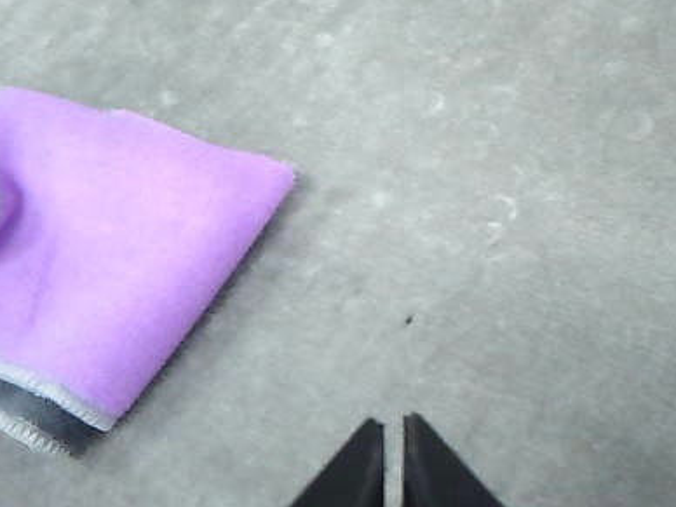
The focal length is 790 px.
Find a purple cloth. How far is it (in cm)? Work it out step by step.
Pixel: (115, 223)
Edge pixels: (15, 384), (149, 118)
Apparent span = √((149 - 15)² + (384 - 118)²) = 298 px
Real span ≈ 11.8 cm
Depth = focal length · real span / apparent span = 790 · 11.8 / 298 = 31.3 cm
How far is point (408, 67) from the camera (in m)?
0.347
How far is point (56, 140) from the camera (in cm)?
33.2
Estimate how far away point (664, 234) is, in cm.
27.8
